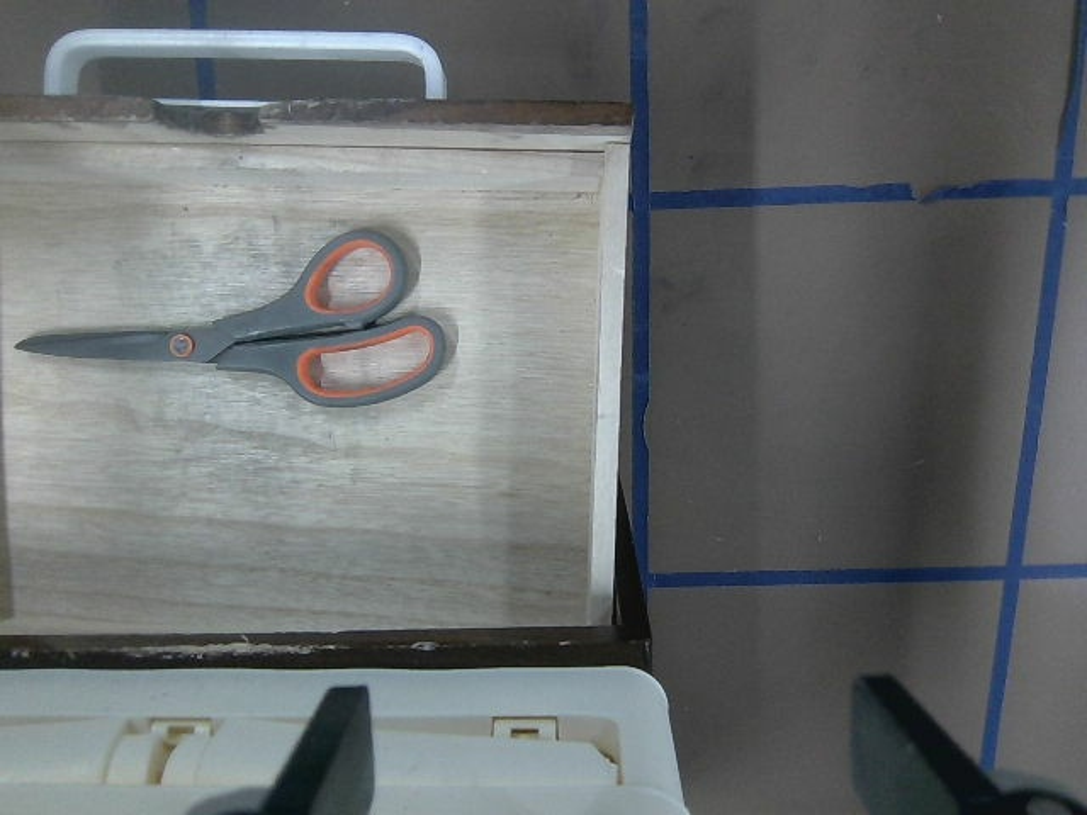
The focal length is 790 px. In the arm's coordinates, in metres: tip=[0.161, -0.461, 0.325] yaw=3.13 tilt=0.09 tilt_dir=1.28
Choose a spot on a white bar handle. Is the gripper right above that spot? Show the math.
White bar handle: at (85, 46)
Where the gripper would land: (588, 469)
Gap right in the image ≈ -0.203 m
Gap up in the image ≈ 0.176 m
Image right, in the arm's axes = (cos(yaw), sin(yaw)) = (cos(3.13), sin(3.13)) = (-1.000, 0.012)
Image up, in the arm's axes = (-sin(yaw), cos(yaw)) = (-0.012, -1.000)
Move = gap right * image right + gap up * image up = -0.203 * (-1.000, 0.012) + 0.176 * (-0.012, -1.000) = (0.201, -0.178) m
Goal = tip + move = (0.161, -0.461) + (0.201, -0.178) = (0.362, -0.639) m
Distance to move = sqrt(0.201^2 + (-0.178)^2) = 0.268 m
Lined up (within 0.02 m)? 0.268 >= 0.02, so no
